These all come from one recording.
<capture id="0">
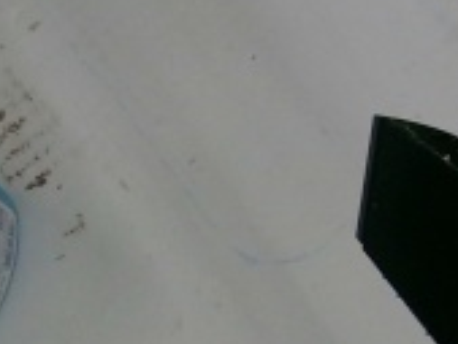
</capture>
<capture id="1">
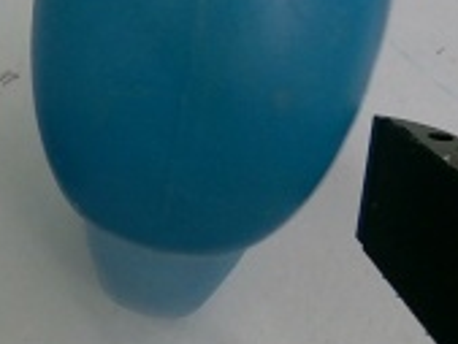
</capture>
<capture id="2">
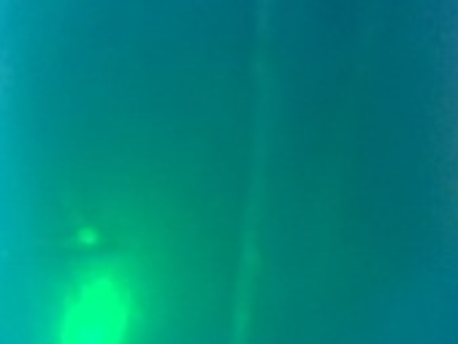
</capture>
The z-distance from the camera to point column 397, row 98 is 0.055 metres.
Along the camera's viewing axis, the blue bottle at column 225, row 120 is 0.051 metres out.
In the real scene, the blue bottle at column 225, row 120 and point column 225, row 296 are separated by 0.016 metres, point to point.
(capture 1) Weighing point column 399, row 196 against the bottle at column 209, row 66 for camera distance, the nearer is the bottle at column 209, row 66.
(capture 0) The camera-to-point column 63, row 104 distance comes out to 0.328 metres.
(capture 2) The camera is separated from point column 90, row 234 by 0.052 metres.
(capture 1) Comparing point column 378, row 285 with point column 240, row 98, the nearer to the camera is point column 240, row 98.
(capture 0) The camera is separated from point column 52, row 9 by 0.340 metres.
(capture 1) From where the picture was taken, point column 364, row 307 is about 0.237 metres away.
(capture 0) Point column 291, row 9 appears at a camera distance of 0.359 metres.
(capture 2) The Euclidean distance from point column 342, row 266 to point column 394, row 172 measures 0.010 metres.
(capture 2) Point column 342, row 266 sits 0.058 metres from the camera.
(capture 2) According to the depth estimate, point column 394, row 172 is 0.057 metres from the camera.
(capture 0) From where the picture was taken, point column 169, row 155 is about 0.330 metres away.
